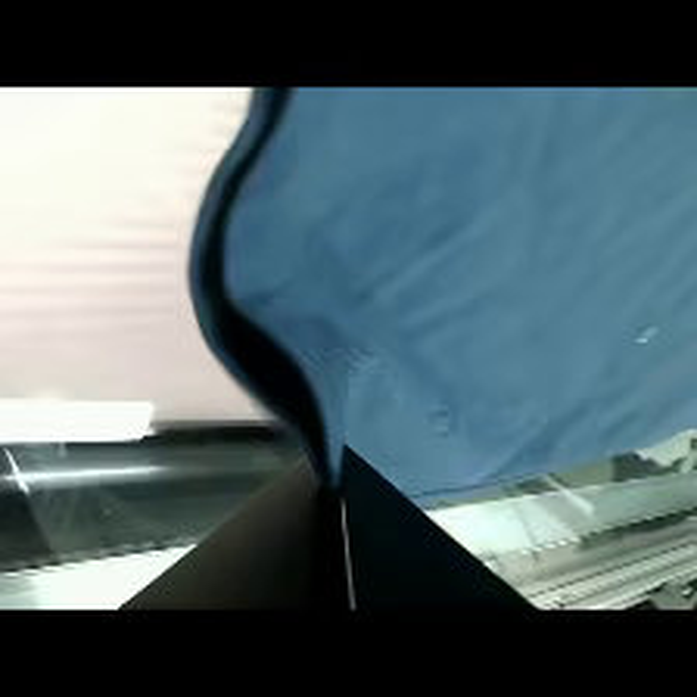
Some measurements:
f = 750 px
Work out which of the spot at (85, 315) and the spot at (51, 178) is closer to the camera. Tell me briefly.
Answer:
The spot at (51, 178) is nearer.
What is the depth value of the spot at (129, 322)? Tell me briefly.
Answer:
170 millimetres, roughly.
Can you tell me which is farther away, the spot at (144, 119) or the spot at (101, 337)? Tell me briefly.
Answer:
The spot at (101, 337) is farther.
how far away is the spot at (38, 116) from the spot at (141, 178)
Tell me briefly.
Answer:
Around 24 millimetres, point to point.
If I'm looking through this camera, how far away is the spot at (141, 178)? Tell me briefly.
Answer:
Around 150 millimetres.
